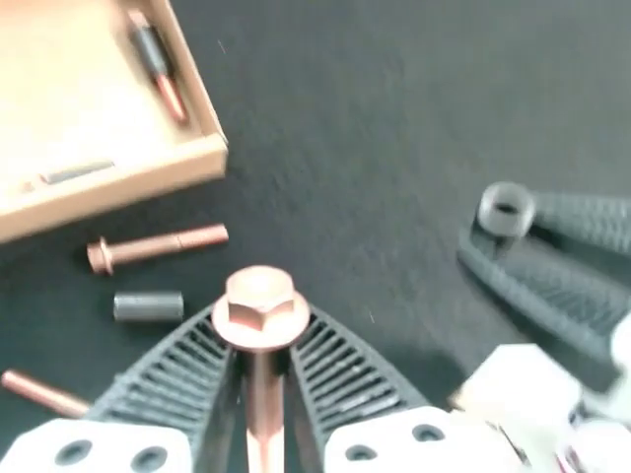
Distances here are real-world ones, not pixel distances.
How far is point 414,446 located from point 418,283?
21.9 centimetres

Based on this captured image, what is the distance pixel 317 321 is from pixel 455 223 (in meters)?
0.223

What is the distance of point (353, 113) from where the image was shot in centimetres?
31.6

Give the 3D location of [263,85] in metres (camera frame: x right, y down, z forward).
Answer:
(-0.035, -0.104, 0.310)

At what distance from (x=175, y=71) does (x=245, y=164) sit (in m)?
0.075

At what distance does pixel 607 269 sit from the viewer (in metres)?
0.144

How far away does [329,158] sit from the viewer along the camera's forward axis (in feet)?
0.988

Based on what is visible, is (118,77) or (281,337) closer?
(281,337)

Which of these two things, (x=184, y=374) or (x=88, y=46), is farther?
(x=88, y=46)

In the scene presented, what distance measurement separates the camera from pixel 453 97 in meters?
0.336

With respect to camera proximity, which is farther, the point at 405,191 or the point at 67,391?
the point at 405,191

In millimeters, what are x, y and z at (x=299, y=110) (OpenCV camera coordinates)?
(-10, -86, 309)

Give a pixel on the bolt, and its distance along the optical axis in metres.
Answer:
(258,313), 0.100 metres

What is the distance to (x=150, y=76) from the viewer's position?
292 mm

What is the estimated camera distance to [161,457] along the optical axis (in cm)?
7.0

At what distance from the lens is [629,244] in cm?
13.7

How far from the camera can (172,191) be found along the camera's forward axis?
27.3 cm

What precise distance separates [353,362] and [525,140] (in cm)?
30.2
